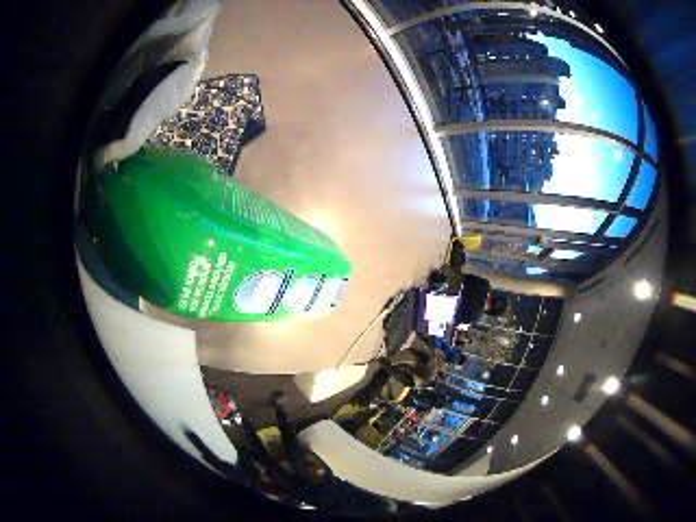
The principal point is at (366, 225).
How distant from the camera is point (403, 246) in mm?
641

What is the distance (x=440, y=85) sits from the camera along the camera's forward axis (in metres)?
1.712

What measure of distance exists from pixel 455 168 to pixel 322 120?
107.05 inches

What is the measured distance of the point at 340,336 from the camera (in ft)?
1.343

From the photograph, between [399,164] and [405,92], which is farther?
[405,92]

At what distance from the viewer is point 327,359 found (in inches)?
14.74

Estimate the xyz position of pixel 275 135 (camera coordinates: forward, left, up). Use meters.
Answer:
(0.246, 0.171, 0.145)

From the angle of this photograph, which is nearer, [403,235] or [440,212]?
[403,235]

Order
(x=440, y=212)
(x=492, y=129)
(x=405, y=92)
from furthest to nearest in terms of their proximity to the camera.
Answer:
1. (x=492, y=129)
2. (x=405, y=92)
3. (x=440, y=212)

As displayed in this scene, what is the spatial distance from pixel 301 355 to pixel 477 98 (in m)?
2.825

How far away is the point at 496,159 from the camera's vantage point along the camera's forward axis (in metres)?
2.366

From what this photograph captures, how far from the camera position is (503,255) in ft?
10.617

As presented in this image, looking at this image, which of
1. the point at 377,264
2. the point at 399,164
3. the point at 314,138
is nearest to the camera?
the point at 314,138

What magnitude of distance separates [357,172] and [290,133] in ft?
0.632

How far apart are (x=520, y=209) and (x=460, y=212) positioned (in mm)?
1429

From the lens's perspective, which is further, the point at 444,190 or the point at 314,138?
the point at 444,190

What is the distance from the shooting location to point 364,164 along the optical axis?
0.431m

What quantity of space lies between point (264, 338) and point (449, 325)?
2.795ft

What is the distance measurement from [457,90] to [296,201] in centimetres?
261.5

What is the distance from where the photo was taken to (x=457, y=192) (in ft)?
8.960

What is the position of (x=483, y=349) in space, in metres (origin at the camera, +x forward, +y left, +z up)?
(2.715, -2.738, -3.194)

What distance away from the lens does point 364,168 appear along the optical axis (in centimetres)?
43.2

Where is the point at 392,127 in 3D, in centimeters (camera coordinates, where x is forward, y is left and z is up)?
(52.3, -7.5, 31.3)
